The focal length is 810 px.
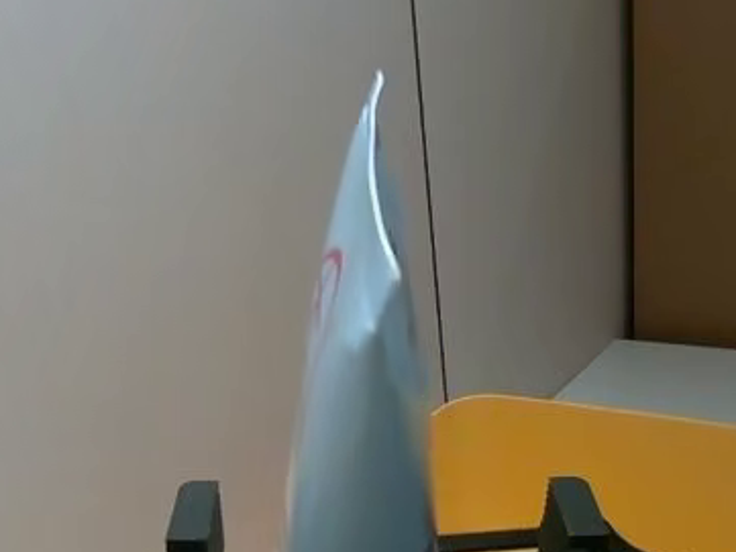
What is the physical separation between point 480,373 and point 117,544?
1.300ft

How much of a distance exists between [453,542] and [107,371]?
9.08 inches

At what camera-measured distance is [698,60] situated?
2.912 feet

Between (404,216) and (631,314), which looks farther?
(631,314)

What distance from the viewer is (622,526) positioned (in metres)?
0.532

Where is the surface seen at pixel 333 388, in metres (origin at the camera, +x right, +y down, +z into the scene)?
(-0.005, 0.017, 0.118)

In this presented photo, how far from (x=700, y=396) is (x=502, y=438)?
0.358m

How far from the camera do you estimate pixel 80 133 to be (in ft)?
1.218

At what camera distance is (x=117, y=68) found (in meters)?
0.386

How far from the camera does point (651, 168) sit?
0.947m

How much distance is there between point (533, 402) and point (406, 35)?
10.76 inches

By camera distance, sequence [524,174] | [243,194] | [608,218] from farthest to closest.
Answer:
[608,218] > [524,174] > [243,194]

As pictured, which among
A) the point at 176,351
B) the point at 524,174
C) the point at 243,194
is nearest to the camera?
the point at 176,351

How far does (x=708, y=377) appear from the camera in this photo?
0.861 meters

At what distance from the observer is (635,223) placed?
97.9 centimetres

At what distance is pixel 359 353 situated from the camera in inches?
4.51

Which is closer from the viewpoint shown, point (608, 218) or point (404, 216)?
point (404, 216)

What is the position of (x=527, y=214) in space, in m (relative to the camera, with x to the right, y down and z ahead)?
(0.150, -0.056, 0.768)

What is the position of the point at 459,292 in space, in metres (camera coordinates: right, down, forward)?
(0.076, 0.015, 0.671)

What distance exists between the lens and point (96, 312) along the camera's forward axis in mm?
380

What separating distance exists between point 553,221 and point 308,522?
0.726 m

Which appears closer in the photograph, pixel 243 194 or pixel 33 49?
pixel 33 49

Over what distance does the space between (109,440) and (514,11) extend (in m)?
0.519
